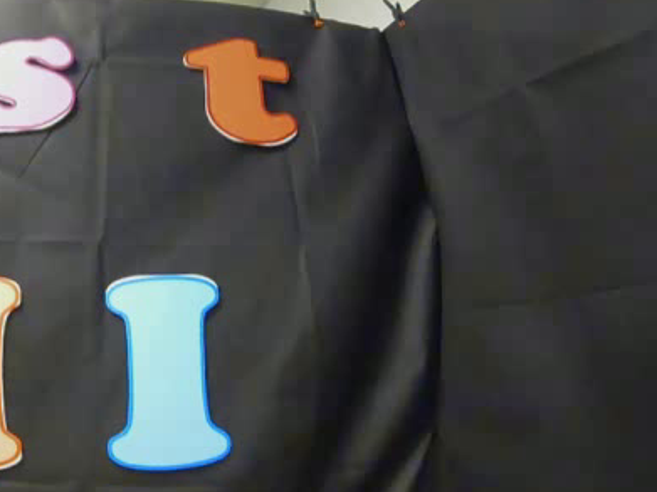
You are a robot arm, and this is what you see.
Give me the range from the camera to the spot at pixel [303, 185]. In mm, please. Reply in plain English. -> The depth is 943 millimetres.
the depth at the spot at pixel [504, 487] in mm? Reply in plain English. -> The camera is 770 millimetres from the spot at pixel [504, 487].
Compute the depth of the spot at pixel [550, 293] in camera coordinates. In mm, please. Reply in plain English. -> I'd estimate 813 millimetres.
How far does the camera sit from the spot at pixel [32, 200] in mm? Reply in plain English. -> Looks like 730 millimetres.
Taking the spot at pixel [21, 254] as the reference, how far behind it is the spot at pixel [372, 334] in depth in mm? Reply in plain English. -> 206 millimetres.
